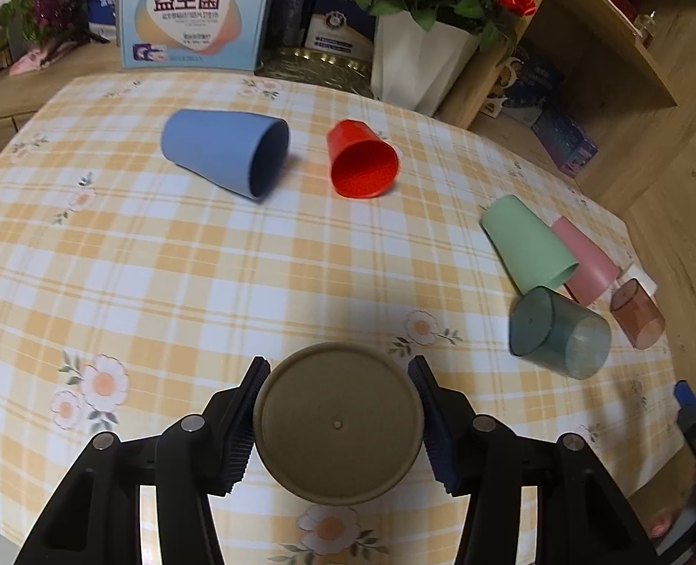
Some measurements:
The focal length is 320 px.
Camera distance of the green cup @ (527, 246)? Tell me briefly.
28.1 centimeters from the camera.
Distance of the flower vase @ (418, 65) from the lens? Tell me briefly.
The flower vase @ (418, 65) sits about 39.3 centimeters away.
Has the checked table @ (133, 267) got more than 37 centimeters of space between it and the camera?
no
